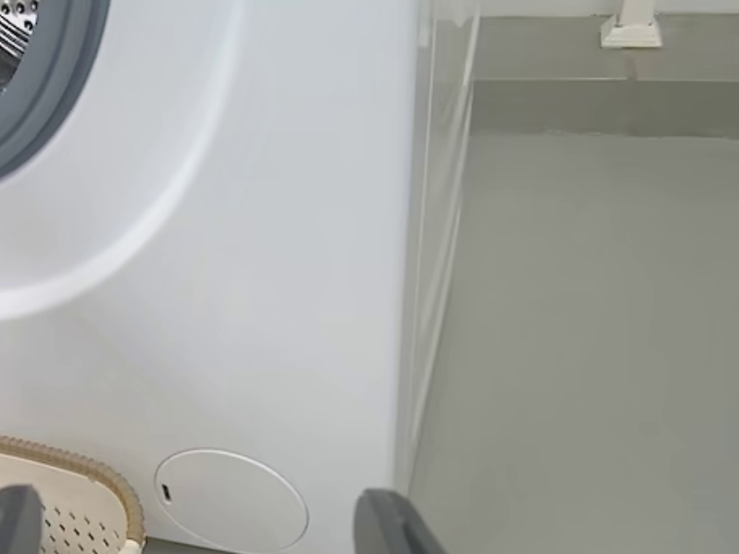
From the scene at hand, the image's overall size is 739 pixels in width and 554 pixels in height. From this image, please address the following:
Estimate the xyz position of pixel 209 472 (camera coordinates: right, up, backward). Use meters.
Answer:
(-0.098, -0.123, -0.492)

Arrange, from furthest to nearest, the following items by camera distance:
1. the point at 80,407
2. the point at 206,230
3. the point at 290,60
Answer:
1. the point at 80,407
2. the point at 206,230
3. the point at 290,60

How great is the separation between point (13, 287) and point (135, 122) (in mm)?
142

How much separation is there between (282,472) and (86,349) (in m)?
0.14

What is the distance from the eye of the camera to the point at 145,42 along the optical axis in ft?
1.17

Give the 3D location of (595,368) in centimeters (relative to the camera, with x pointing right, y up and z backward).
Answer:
(18.1, -7.9, -72.7)

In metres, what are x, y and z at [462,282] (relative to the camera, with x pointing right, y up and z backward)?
(0.084, -0.008, -0.827)

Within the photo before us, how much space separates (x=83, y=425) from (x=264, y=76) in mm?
265

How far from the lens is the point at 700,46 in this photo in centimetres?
112.0

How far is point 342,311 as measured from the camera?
15.81 inches

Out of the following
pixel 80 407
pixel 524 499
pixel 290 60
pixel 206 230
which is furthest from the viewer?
pixel 524 499

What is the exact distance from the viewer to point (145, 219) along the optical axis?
1.299 feet

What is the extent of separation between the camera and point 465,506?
60.2 cm

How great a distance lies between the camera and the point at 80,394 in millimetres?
470

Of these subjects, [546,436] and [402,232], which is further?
[546,436]

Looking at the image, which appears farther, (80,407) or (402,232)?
(80,407)

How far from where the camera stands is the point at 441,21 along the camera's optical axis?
37.4 centimetres

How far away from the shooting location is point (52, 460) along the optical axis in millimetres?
474

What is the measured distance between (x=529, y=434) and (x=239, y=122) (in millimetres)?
404

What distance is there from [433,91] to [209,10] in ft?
0.32

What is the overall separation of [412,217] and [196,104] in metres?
0.11

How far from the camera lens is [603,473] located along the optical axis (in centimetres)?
63.0

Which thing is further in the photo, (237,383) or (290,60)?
(237,383)
